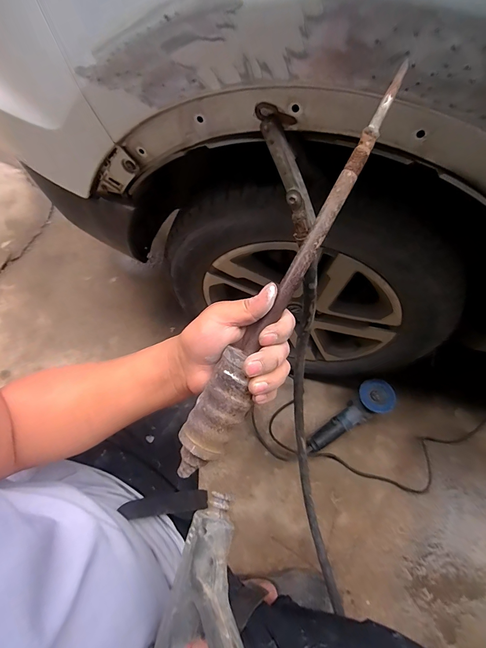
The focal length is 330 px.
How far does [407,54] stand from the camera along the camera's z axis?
307mm

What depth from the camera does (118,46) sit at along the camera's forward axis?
1.269 ft

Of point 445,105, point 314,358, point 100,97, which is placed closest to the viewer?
point 445,105

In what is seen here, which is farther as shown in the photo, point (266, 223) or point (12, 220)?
point (12, 220)

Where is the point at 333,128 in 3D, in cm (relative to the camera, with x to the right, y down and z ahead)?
(11.2, -24.1, 40.4)

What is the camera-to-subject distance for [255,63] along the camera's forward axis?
350 mm

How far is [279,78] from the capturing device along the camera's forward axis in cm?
36.1

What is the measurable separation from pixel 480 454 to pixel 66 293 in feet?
5.180

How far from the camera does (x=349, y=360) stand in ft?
3.125

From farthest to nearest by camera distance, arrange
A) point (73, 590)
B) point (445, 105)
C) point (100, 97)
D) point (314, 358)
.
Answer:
point (314, 358), point (100, 97), point (445, 105), point (73, 590)

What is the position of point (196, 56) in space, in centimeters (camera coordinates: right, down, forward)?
(-5.2, -30.0, 36.6)

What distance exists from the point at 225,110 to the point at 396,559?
1167 millimetres

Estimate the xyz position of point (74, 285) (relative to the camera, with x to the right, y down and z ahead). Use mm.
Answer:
(-671, -155, 1307)

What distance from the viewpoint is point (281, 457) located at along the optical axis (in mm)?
1016

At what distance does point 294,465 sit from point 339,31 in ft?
3.272

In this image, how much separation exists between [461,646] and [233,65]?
1.352 metres

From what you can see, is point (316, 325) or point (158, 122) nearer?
point (158, 122)

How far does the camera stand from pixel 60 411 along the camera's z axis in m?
0.345

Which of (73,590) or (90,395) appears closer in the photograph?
(73,590)

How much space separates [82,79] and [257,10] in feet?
0.861

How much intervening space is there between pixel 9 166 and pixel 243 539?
1882 mm

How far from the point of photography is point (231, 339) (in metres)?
0.320

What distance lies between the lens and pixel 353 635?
1.606 ft
